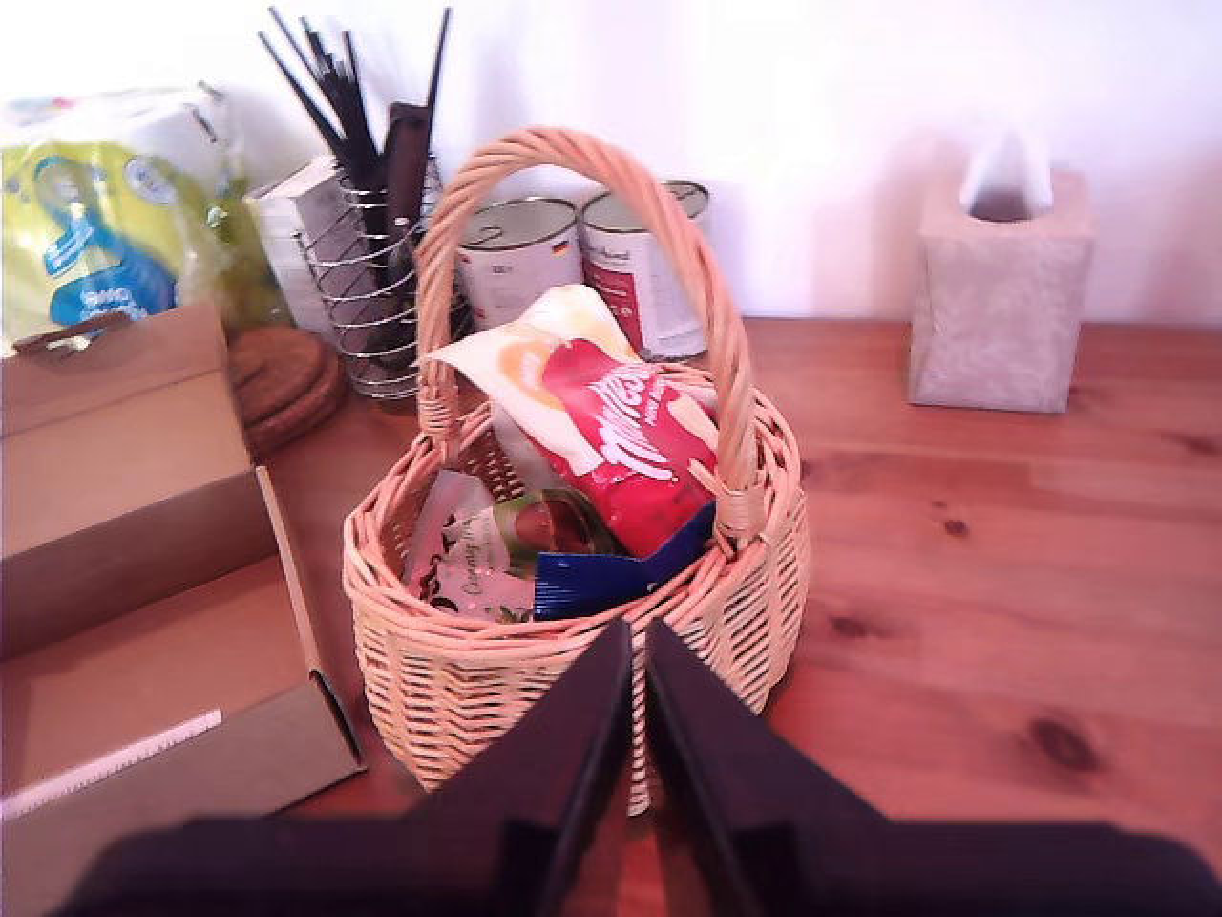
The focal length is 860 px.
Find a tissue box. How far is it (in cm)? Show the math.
Pixel: (1003, 287)
Edge pixels: (992, 409), (1015, 129)
Span in the image = √((1015 − 992)² + (409 − 129)²) = 281 px
Actual span ≈ 17.4 cm
Depth = focal length × actual span / span in the image = 860 × 17.4 / 281 = 53.3 cm
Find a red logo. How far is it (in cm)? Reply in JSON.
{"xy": [611, 430], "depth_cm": 35.2}
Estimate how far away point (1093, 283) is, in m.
0.643
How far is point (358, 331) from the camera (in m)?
0.677
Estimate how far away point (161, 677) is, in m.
0.475
